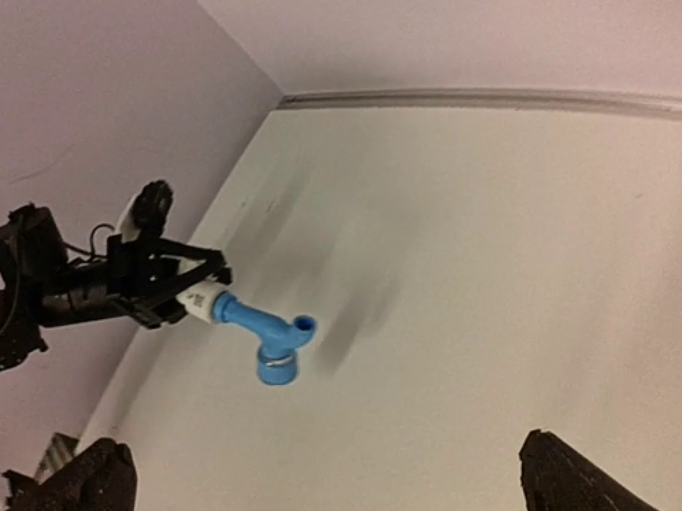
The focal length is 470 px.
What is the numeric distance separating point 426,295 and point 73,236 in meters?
0.528

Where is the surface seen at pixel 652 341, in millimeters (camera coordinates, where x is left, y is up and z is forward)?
(-250, -72, 320)

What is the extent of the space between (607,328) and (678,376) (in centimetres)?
7.5

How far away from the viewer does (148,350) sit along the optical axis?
2.251 feet

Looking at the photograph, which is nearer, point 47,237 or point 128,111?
point 47,237

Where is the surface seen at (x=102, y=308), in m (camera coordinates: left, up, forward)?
(0.224, -0.052, 0.404)

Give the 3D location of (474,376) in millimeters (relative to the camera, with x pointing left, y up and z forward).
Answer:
(-118, -107, 397)

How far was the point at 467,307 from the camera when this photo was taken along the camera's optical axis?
0.434m

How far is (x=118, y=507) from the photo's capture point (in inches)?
3.37

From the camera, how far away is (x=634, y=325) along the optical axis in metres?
0.334

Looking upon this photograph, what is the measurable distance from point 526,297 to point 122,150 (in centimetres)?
60.9

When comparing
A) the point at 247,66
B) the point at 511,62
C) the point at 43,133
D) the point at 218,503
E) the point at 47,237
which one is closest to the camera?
the point at 47,237

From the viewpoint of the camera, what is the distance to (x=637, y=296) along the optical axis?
0.344 metres

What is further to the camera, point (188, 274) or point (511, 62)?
point (511, 62)

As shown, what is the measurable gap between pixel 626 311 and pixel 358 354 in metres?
0.262

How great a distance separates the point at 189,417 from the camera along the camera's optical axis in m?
0.565

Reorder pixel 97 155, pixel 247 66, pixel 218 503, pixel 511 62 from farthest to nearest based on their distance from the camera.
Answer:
pixel 247 66
pixel 97 155
pixel 511 62
pixel 218 503

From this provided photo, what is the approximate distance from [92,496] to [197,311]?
341 mm

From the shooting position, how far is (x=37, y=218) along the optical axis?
1.232 ft

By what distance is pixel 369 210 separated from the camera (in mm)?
569

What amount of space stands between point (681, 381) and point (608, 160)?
22.6cm

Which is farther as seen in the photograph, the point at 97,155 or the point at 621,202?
the point at 97,155

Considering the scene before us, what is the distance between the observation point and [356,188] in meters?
0.598
